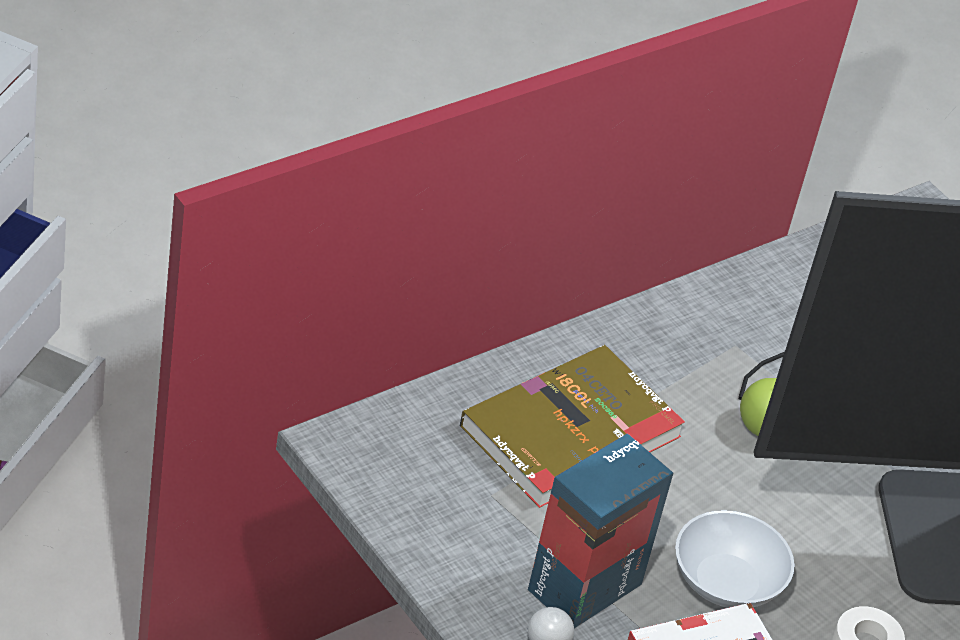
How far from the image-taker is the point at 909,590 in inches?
98.98

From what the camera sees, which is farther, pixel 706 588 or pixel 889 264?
pixel 706 588

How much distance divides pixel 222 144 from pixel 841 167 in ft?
3.16

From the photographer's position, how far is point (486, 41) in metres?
4.16

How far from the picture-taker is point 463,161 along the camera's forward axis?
2771 millimetres

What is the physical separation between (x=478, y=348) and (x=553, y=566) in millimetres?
649

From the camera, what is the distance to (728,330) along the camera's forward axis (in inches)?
108.54

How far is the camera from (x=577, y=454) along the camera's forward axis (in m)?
2.56

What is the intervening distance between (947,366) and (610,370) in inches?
15.40

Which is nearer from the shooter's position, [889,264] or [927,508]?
[889,264]

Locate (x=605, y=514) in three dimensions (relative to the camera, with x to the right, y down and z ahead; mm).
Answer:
(112, 174, 2323)

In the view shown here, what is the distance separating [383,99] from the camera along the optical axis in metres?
4.02

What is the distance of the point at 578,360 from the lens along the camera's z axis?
2.66 m

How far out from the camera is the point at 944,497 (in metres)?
2.61

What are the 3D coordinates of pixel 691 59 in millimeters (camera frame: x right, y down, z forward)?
(235, -290, 2893)

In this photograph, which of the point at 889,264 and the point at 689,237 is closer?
the point at 889,264
